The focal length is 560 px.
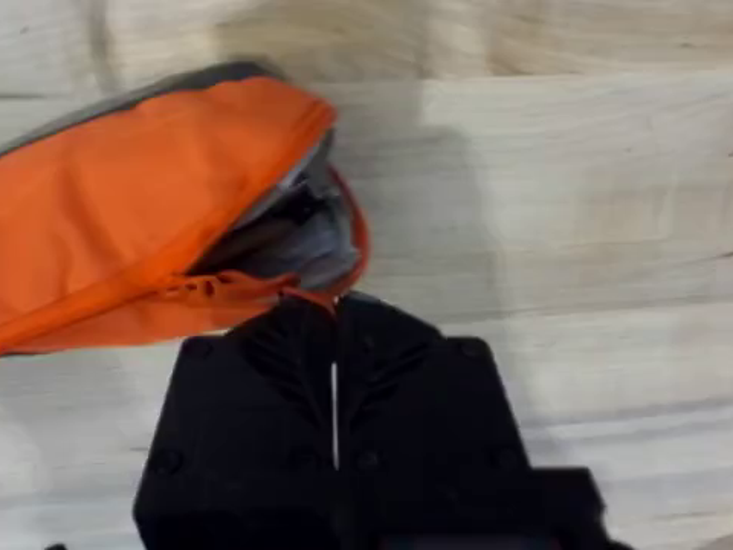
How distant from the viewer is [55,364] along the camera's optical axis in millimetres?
299

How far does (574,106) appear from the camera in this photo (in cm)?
27.8

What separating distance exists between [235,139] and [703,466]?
1.344ft

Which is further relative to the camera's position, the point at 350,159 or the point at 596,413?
the point at 596,413

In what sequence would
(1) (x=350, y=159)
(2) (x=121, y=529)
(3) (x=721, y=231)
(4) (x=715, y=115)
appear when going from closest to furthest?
(1) (x=350, y=159), (4) (x=715, y=115), (3) (x=721, y=231), (2) (x=121, y=529)

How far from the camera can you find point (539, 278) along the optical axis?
32.3cm

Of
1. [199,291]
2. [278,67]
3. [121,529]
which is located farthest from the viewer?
[121,529]

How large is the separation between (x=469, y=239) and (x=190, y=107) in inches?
6.39

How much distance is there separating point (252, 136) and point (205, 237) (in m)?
0.043

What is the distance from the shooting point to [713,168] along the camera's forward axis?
307 mm

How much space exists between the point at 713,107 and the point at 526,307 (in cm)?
13.8

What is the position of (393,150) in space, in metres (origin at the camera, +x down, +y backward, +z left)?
(-0.061, -0.274, -0.013)

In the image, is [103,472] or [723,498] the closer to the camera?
[103,472]

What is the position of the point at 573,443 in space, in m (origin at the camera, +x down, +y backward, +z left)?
(0.115, -0.391, -0.140)

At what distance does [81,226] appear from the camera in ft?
0.640

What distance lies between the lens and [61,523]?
35.5 centimetres

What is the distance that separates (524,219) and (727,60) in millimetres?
119

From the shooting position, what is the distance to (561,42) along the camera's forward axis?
0.263 metres

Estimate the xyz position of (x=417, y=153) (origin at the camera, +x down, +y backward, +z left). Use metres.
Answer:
(-0.060, -0.277, -0.025)

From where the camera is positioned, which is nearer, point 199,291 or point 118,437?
point 199,291

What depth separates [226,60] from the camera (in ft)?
0.795

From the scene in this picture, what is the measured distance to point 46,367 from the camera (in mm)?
299

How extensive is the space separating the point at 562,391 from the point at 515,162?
0.162m
